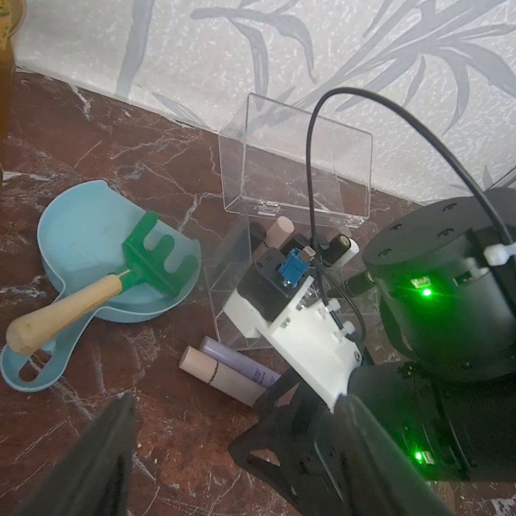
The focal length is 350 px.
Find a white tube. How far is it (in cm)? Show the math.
Location: (197, 364)
Edge pixels: (182, 355), (257, 398)
Size in pixels = sqrt((257 - 182)^2 + (398 - 355)^2) = 86 px
Physical size: about 7.4 cm
Depth = focal length * physical size / size in pixels = 350 * 7.4 / 86 = 30.1 cm
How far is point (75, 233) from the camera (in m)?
0.330
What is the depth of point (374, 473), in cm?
6.8
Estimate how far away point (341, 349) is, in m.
0.222
